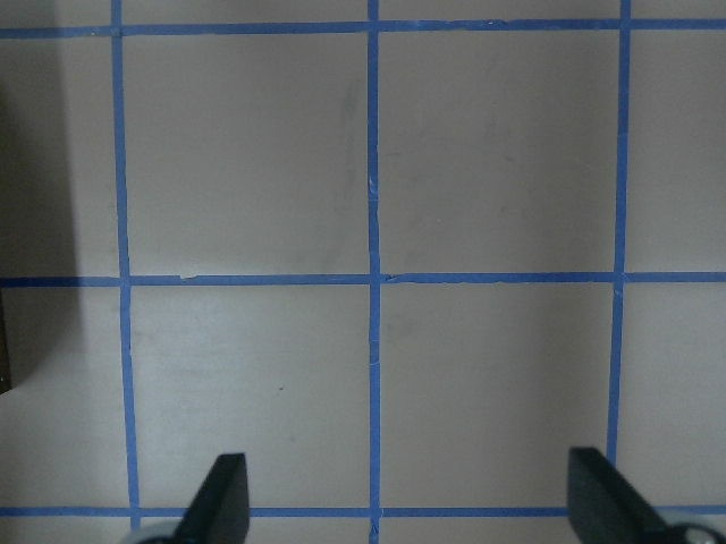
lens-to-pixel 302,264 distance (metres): 0.513
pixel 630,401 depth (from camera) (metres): 0.522
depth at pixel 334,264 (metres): 0.513
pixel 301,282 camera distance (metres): 0.515
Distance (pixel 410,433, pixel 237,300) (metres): 0.217
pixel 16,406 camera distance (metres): 0.527
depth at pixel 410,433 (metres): 0.527
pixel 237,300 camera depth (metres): 0.517
